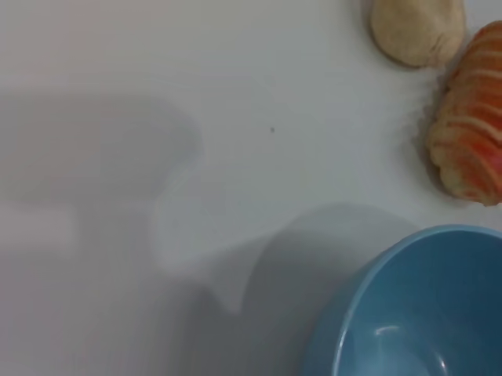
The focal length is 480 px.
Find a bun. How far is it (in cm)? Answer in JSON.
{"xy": [416, 32], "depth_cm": 29.6}
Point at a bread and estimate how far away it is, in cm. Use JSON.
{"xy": [471, 140], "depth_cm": 27.6}
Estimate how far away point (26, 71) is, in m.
0.23
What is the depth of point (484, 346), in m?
0.24
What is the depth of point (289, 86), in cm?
28.2
